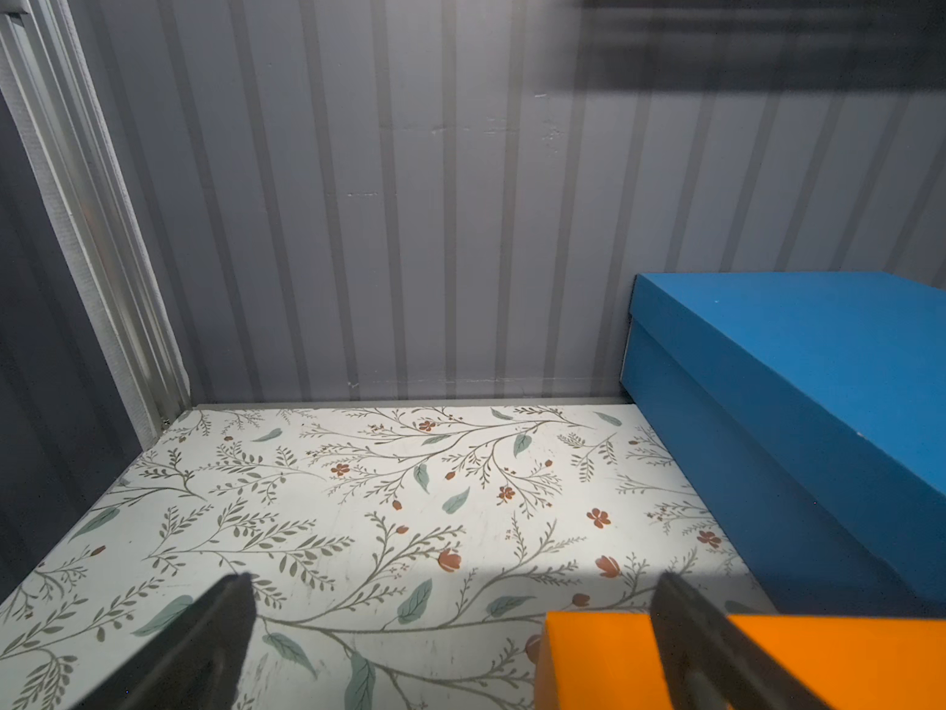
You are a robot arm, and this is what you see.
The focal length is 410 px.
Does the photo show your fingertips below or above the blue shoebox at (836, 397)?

Below

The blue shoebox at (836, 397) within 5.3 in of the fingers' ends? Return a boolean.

False

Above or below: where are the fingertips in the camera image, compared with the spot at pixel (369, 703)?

Above

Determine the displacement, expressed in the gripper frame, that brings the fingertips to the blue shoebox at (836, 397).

Right: 8.3 in; down: 1.1 in; forward: 5.0 in

